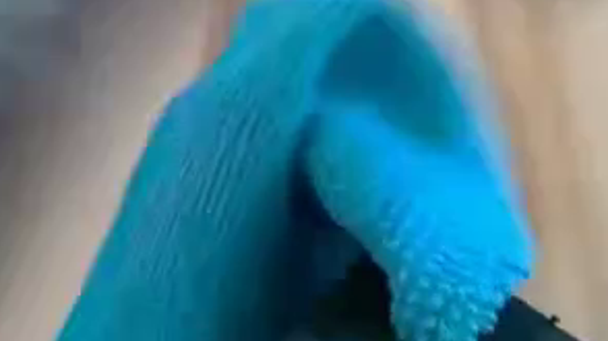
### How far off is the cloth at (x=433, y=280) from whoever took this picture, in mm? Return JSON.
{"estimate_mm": 79}

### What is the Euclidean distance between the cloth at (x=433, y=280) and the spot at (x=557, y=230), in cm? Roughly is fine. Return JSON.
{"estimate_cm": 16}

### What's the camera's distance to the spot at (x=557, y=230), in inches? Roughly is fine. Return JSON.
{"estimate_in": 9}

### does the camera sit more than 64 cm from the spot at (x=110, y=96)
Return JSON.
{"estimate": false}

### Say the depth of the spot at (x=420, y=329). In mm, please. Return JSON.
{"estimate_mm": 75}

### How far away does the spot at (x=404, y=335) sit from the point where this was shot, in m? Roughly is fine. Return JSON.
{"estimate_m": 0.07}

